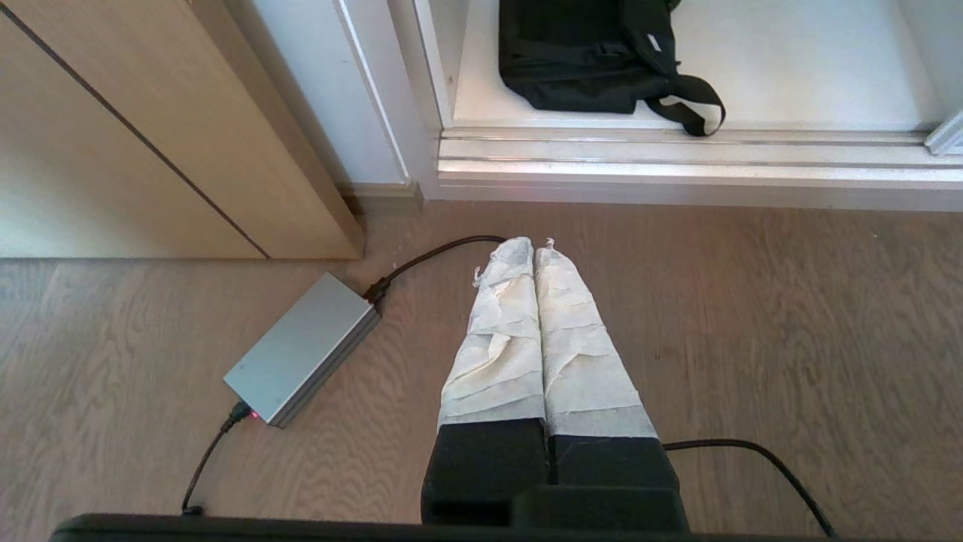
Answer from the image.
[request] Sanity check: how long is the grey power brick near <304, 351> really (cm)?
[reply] Around 21.8 cm, longest side.
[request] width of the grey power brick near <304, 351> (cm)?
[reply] I'd estimate 11.4 cm.
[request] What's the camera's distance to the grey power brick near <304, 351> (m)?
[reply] I'd estimate 0.711 m.
